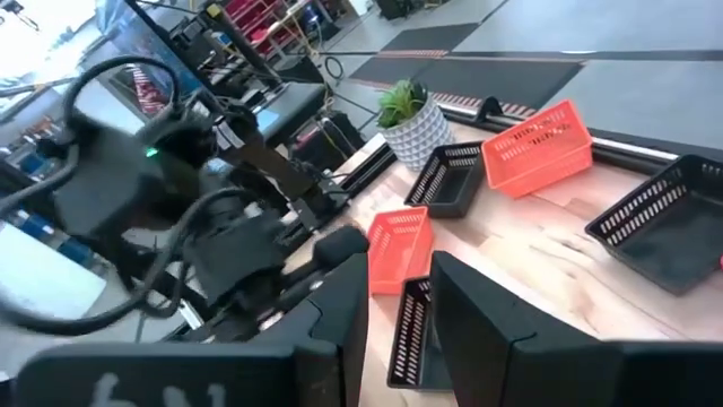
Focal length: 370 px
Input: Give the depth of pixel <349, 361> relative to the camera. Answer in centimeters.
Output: approx. 7 centimeters
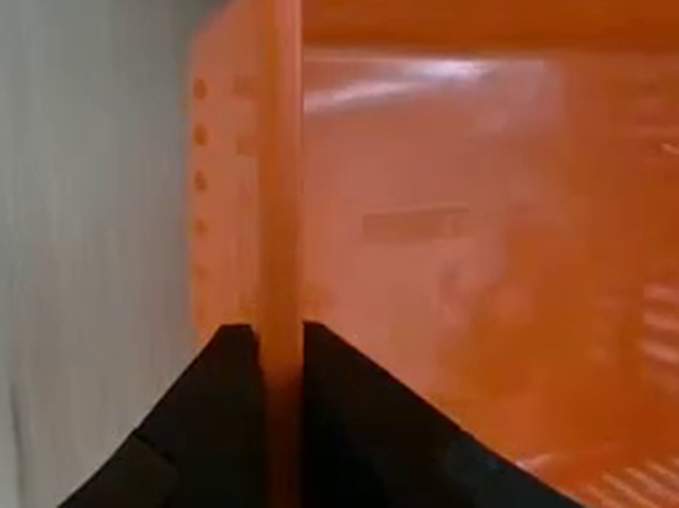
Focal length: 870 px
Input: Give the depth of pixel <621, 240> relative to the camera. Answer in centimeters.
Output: approx. 20 centimeters
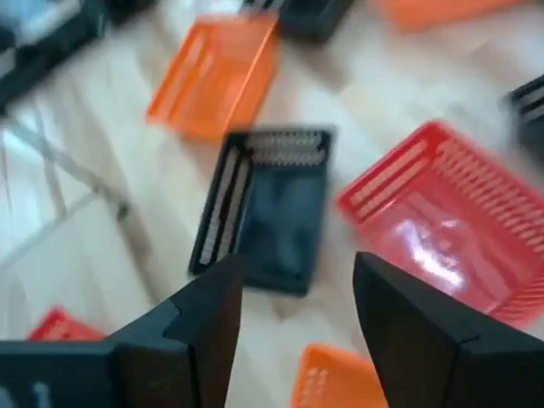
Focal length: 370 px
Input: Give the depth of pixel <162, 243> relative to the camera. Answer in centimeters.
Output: approx. 42 centimeters
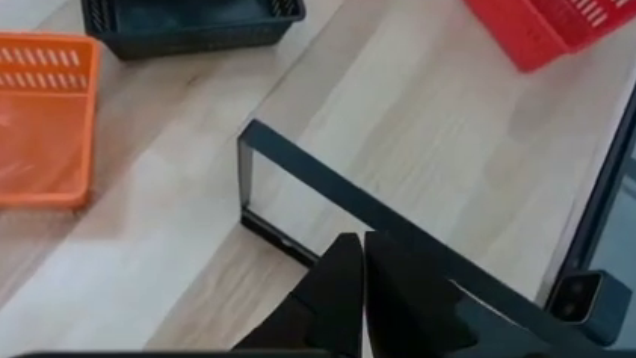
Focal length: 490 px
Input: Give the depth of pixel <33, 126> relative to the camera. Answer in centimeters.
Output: approx. 35 centimeters
